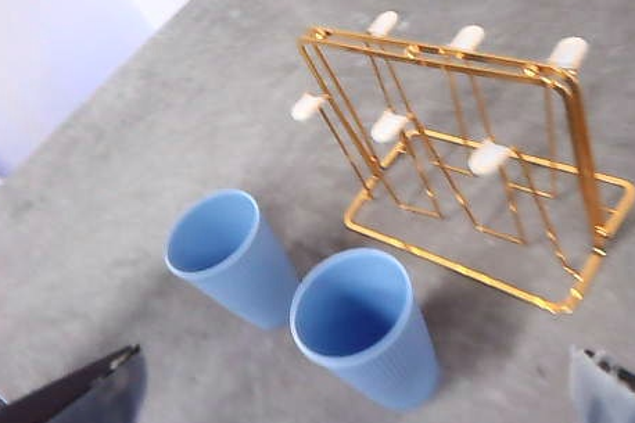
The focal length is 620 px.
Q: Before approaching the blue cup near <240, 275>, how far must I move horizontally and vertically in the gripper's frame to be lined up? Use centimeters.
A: 9.9 to the left, 12.2 down
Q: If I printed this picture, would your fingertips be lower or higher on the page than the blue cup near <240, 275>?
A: lower
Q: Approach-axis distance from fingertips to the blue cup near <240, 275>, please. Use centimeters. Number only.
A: 31.7
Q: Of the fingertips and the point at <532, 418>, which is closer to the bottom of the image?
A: the point at <532, 418>
